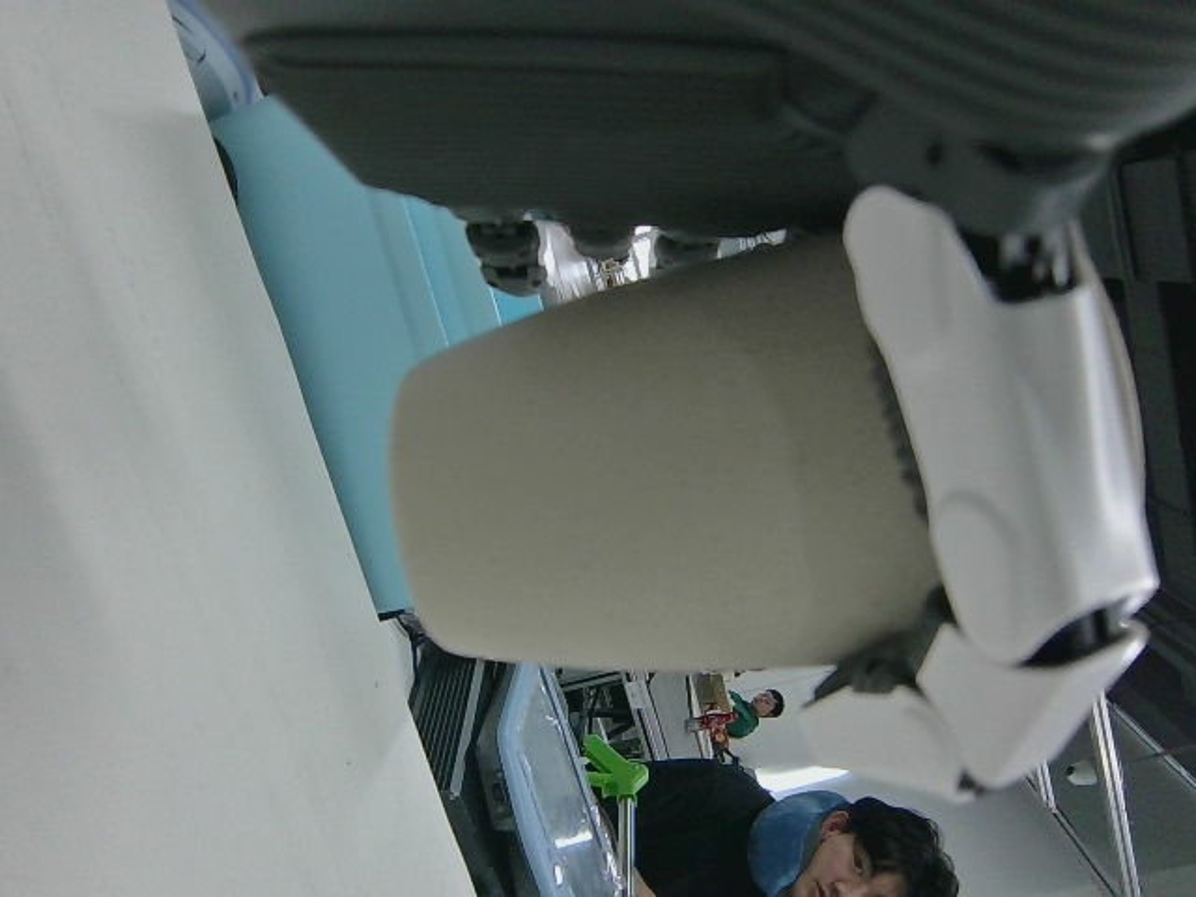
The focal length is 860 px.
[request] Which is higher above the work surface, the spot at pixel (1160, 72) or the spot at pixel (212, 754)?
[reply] the spot at pixel (1160, 72)
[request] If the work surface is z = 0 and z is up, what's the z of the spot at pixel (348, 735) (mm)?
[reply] 0 millimetres
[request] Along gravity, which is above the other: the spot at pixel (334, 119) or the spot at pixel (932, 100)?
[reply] the spot at pixel (932, 100)
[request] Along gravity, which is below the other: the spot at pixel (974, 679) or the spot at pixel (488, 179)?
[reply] the spot at pixel (488, 179)
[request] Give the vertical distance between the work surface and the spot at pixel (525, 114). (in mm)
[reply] 197 millimetres
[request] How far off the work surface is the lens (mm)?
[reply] 204 millimetres
